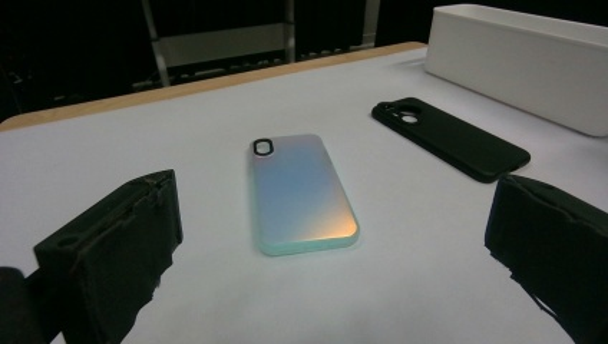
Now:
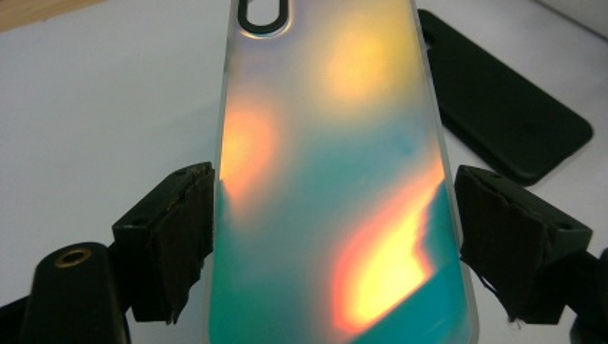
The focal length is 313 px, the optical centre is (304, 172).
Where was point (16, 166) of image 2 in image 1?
[155, 164]
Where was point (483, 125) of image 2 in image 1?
[453, 147]
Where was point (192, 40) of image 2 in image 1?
[261, 109]
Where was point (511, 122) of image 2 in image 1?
[471, 146]
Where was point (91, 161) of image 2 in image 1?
[202, 162]
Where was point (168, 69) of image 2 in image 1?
[247, 122]
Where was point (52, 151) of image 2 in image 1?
[177, 157]
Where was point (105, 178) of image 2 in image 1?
[211, 170]
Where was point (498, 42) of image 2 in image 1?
[460, 112]
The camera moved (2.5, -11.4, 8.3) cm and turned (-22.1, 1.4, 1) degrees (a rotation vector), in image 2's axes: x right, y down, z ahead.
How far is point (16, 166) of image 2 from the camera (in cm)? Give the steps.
Match in image 1: (155, 164)
Lens distortion: small
With the camera's turn undone = (155, 164) rotated by (22.1, -1.4, -1) degrees = (130, 38)
Disparity in y = 38 - 166 = -128 px
Pixels from centre = 38 - 172 = -134 px
Depth = (focal length * move down - pixels from centre * move ahead) / disparity = (313 * (-11.4) - (-134) * 8.3) / (-128) = (-3568.2 - (-1112.2)) / (-128) = -2456 / (-128) = 19.2 cm
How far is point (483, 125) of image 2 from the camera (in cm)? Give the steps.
Match in image 1: (453, 147)
Lens distortion: small
With the camera's turn undone = (453, 147) rotated by (22.1, -1.4, -1) degrees = (459, 13)
Disparity in y = 13 - 125 = -112 px
Pixels from centre = 13 - 172 = -159 px
Depth = (focal length * move down - pixels from centre * move ahead) / disparity = (313 * (-11.4) - (-159) * 8.3) / (-112) = (-3568.2 - (-1319.7)) / (-112) = -2248.5 / (-112) = 20.1 cm
